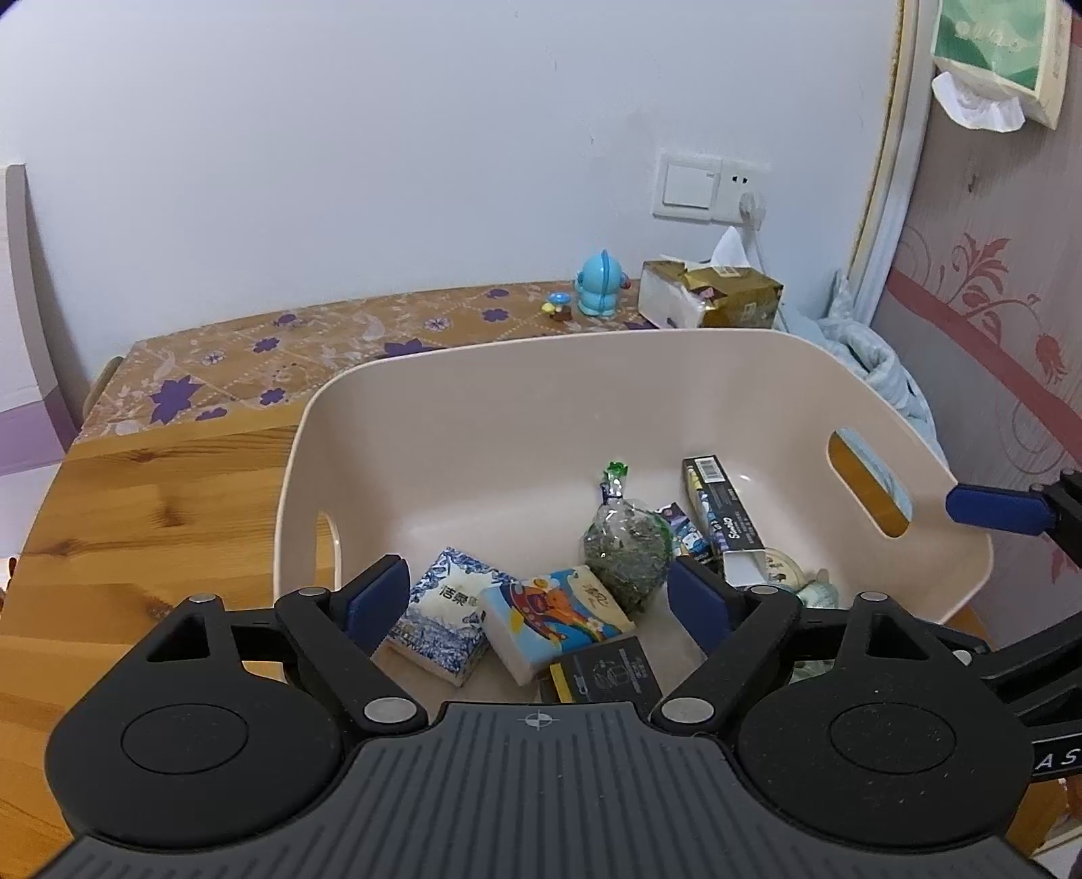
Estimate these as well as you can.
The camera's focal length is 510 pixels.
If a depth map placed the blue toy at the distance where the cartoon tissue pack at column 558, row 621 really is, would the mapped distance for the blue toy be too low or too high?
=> Too low.
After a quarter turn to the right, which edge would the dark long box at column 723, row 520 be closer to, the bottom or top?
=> Bottom.
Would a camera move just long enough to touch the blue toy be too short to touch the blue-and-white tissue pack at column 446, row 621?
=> No.
